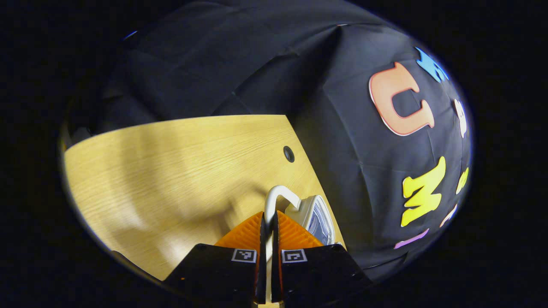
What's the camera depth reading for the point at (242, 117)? 27 centimetres
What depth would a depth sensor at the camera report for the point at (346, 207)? 48 centimetres
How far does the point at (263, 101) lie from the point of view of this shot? 48 centimetres
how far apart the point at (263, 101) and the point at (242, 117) 25 centimetres
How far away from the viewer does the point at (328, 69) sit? 34 centimetres
